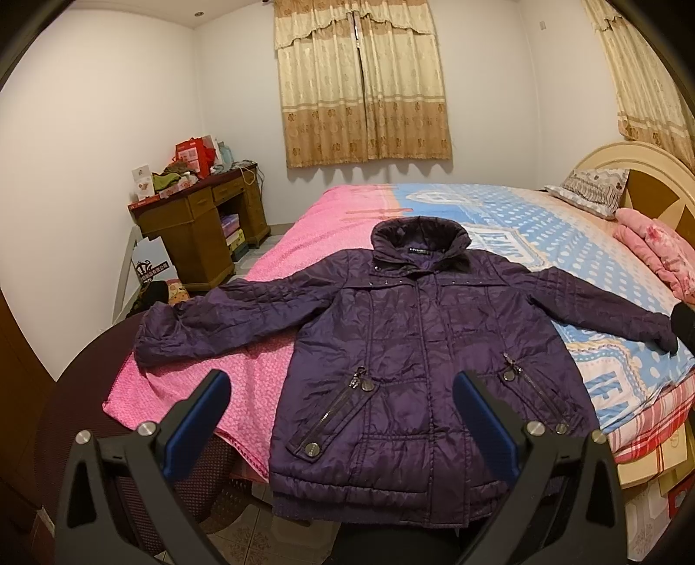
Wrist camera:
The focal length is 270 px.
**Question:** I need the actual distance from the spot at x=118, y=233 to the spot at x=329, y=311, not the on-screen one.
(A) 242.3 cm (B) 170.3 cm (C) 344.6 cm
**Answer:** (B)

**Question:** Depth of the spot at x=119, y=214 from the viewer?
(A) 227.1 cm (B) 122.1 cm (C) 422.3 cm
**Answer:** (B)

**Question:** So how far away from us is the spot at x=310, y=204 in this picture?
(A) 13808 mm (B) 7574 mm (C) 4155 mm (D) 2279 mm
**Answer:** (D)

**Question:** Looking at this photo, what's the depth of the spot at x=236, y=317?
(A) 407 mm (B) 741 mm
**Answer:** (A)

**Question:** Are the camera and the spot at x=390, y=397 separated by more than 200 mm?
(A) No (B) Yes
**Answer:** (B)

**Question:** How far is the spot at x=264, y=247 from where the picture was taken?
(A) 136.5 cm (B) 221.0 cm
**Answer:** (B)

